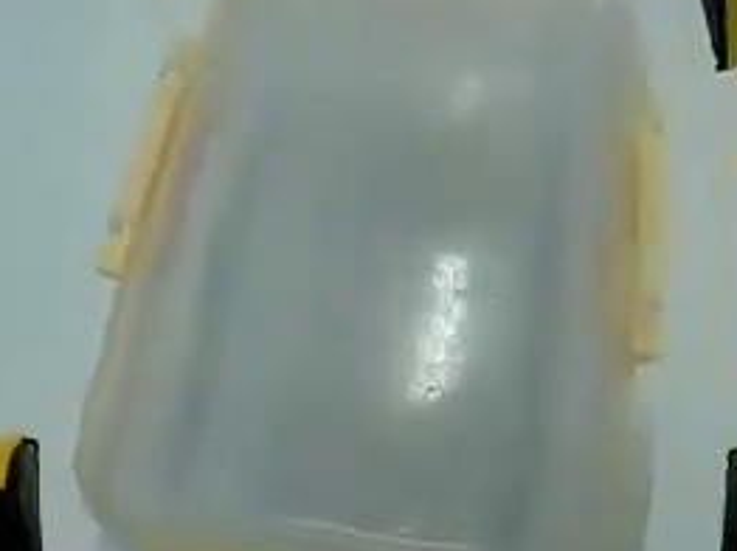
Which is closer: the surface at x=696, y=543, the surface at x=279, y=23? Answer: The surface at x=696, y=543 is nearer the lens.
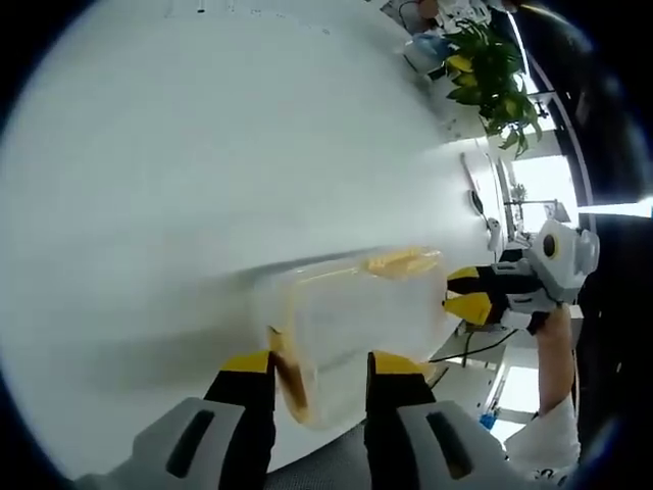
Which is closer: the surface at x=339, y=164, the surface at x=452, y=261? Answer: The surface at x=339, y=164 is nearer the lens.
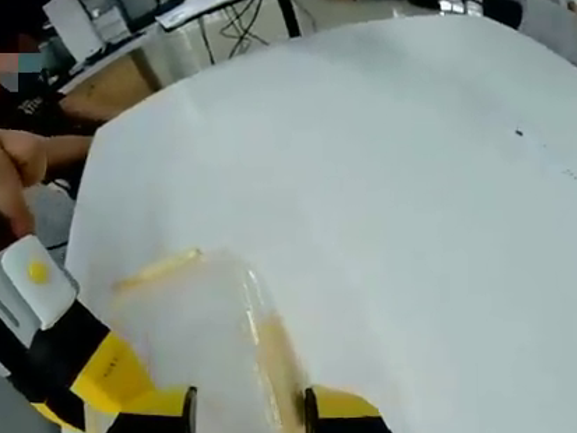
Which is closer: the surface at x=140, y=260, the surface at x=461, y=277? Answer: The surface at x=461, y=277 is nearer the lens.
